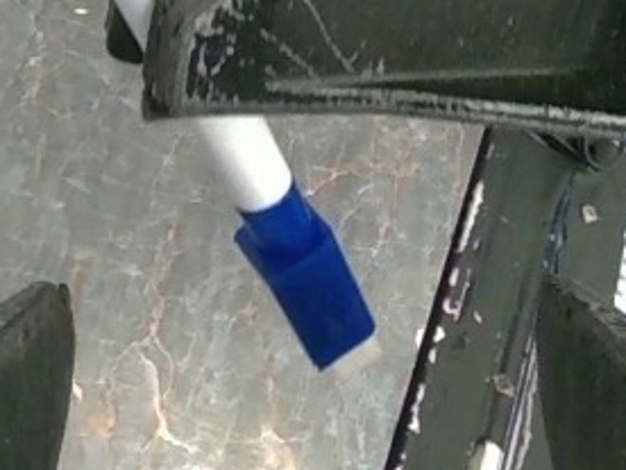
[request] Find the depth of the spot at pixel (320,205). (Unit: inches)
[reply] Looks like 19.1 inches.
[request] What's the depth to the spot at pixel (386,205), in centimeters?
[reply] The spot at pixel (386,205) sits about 50.7 centimeters away.
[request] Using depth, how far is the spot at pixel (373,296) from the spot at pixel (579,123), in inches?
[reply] I get 14.3 inches.
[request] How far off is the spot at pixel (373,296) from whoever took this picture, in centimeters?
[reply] The spot at pixel (373,296) sits about 48.9 centimeters away.
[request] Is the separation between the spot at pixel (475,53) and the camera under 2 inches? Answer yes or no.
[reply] no
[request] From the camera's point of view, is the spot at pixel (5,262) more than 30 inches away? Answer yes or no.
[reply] no
